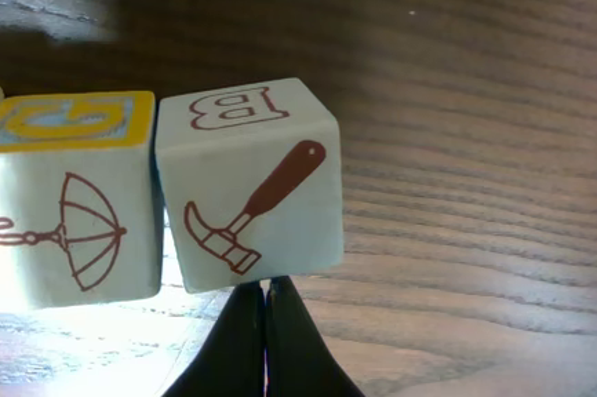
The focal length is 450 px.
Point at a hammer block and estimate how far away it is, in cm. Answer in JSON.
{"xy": [248, 157], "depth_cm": 7.2}
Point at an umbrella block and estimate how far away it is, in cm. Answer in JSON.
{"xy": [48, 167], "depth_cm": 6.8}
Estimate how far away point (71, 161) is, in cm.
6.9
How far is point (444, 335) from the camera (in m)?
0.14
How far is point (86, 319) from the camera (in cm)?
11.8
